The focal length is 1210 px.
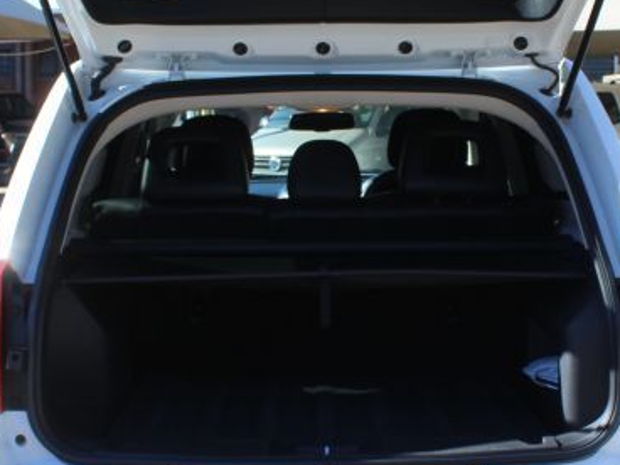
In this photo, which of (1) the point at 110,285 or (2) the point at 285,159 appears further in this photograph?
(2) the point at 285,159

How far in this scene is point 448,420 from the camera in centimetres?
359

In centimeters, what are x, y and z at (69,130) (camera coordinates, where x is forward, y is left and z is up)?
(336, 66, 28)

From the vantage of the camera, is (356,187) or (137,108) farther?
(356,187)

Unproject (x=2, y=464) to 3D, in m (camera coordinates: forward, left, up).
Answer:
(2.80, 0.71, -0.53)

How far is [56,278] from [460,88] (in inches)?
50.3

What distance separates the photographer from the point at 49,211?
3156 mm

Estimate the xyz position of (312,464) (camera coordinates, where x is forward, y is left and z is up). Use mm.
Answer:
(2786, -6, -533)

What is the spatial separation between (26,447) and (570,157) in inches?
63.4

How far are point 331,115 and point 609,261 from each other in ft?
10.3

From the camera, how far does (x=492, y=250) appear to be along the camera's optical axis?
11.7 feet

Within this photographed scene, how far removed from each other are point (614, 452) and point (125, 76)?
182 centimetres

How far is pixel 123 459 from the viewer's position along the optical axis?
2.84 meters

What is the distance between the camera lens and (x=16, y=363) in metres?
2.88

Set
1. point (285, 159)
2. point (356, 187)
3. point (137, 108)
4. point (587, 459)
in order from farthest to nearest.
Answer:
point (285, 159) > point (356, 187) > point (137, 108) > point (587, 459)

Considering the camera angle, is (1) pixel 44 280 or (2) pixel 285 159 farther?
(2) pixel 285 159

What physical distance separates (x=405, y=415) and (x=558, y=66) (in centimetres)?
115

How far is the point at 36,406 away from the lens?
2.88 metres

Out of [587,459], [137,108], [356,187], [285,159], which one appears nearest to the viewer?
[587,459]

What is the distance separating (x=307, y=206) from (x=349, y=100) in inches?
22.6

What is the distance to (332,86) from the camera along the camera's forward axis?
355 cm

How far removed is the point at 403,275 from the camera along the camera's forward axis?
336 cm

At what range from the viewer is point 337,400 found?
3.87 metres
